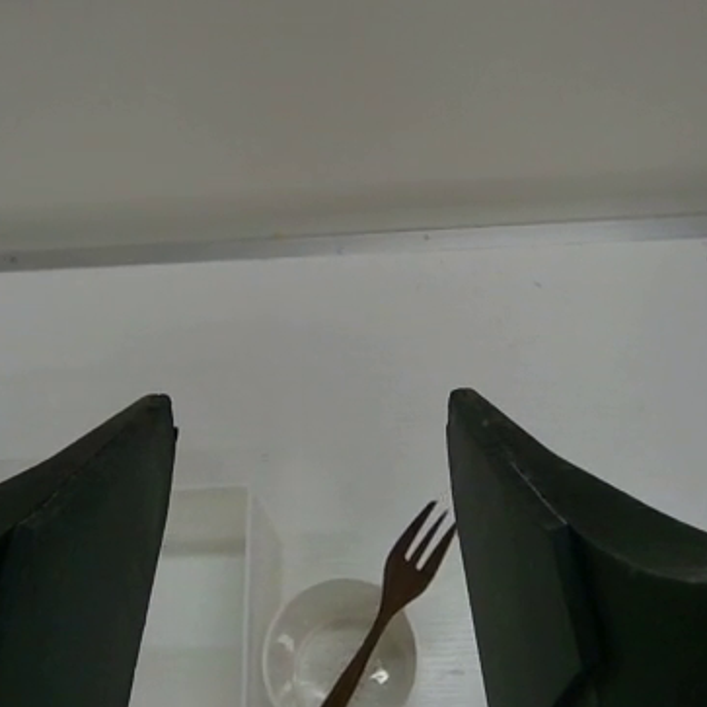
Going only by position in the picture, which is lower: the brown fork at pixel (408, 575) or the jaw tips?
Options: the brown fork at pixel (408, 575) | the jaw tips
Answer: the brown fork at pixel (408, 575)
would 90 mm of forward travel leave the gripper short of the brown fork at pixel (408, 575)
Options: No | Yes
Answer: No
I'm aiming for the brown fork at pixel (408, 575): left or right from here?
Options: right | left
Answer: right
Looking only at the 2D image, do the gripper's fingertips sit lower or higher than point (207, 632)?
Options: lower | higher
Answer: higher
